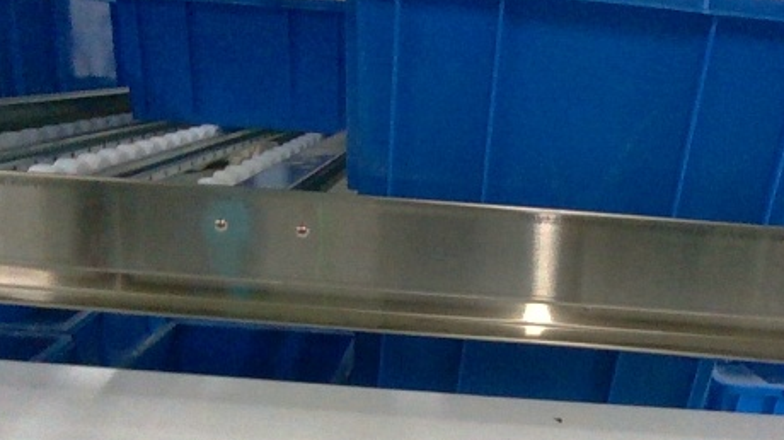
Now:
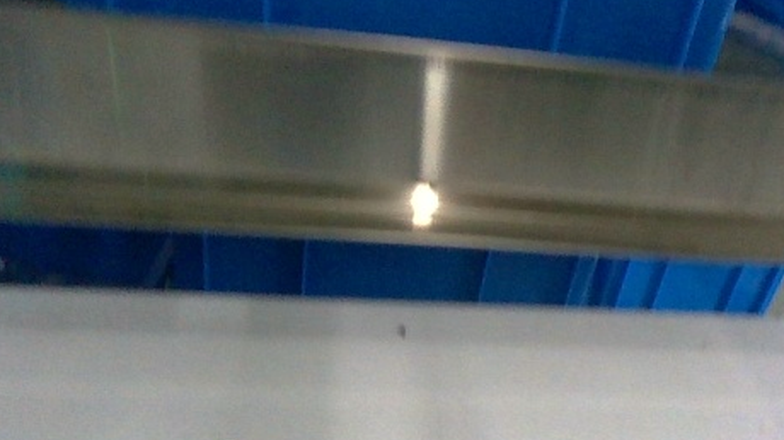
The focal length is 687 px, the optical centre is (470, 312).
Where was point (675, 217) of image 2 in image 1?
[770, 330]
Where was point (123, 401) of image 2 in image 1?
out of view
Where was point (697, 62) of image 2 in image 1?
[779, 217]
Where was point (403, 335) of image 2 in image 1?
[558, 423]
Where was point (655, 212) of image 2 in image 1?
[753, 326]
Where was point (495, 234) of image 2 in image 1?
[632, 342]
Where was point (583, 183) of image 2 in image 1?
[698, 304]
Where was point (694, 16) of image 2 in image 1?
[773, 188]
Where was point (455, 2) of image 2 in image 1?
[606, 185]
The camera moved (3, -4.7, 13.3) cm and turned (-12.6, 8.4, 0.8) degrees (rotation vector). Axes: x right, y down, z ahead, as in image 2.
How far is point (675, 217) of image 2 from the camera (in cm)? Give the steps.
Same point in image 1: (770, 330)
Lens distortion: small
Without the rotation = (770, 330) rotated by (12.6, -8.4, -0.8) degrees = (660, 177)
Shift in y = 177 - 217 = -40 px
Pixels from centre = 177 - 312 = -135 px
Depth = (focal length × move down - pixels from centre × move ahead) / shift = (687 × (-4.7) - (-135) × 13.3) / (-40) = (-3228.9 - (-1795.5)) / (-40) = -1433.4 / (-40) = 35.8 cm
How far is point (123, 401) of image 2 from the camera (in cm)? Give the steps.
Same point in image 1: out of view, so can't triangulate
Depth by eye ≈ 34.3 cm
